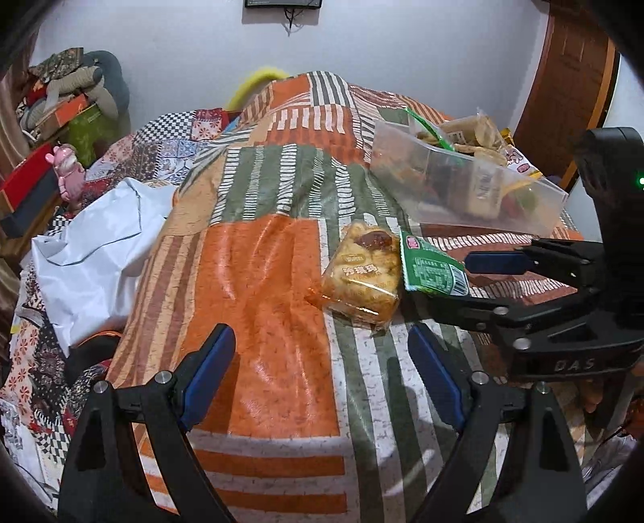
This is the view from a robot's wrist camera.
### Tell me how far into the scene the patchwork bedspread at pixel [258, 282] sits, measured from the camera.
about 19 cm

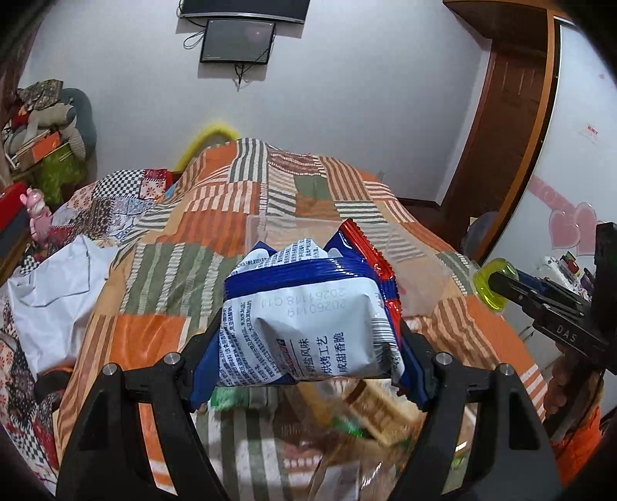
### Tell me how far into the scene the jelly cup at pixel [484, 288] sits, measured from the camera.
about 17 cm

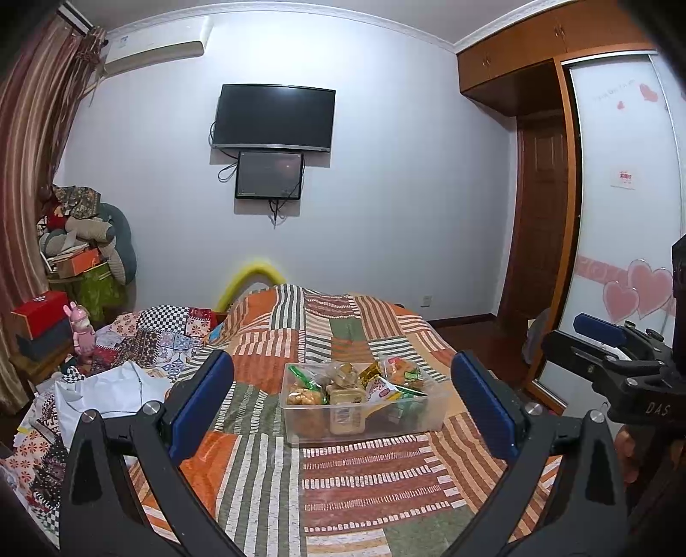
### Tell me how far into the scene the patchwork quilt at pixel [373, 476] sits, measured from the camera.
about 28 cm

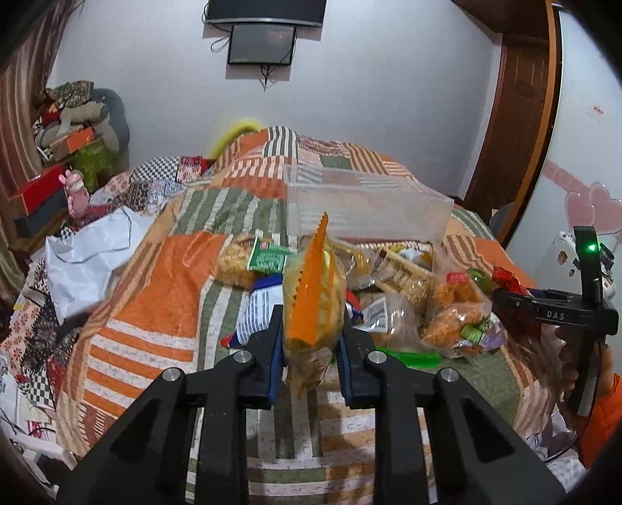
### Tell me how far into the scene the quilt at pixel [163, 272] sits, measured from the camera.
about 27 cm

